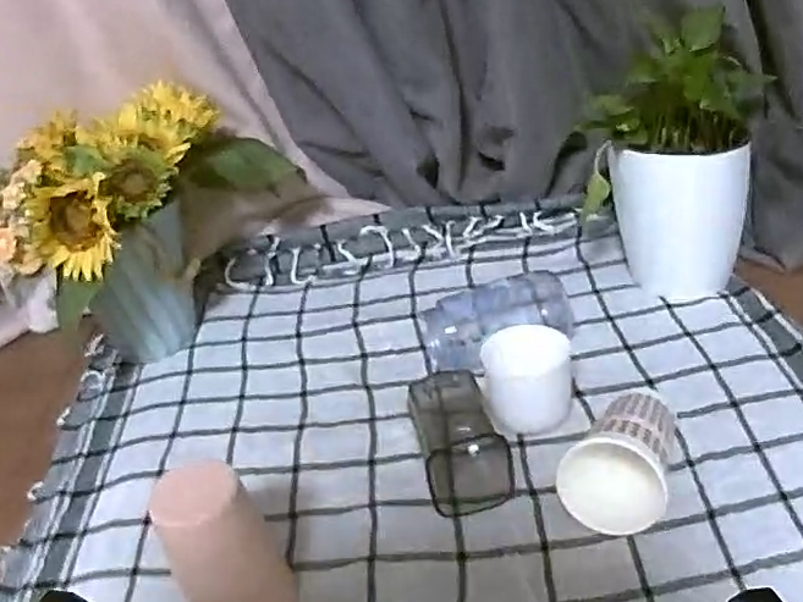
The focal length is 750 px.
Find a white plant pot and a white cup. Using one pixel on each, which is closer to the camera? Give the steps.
White plant pot: at (677, 205), depth ≈ 63.6 cm
White cup: at (528, 360), depth ≈ 55.5 cm
Depths: 55.5 < 63.6
Closer: white cup
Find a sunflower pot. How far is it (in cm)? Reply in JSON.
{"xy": [148, 310], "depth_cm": 73.9}
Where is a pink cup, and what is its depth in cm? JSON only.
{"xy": [223, 553], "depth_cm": 42.1}
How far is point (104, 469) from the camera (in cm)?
62.8
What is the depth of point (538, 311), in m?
0.638
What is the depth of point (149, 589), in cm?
50.4
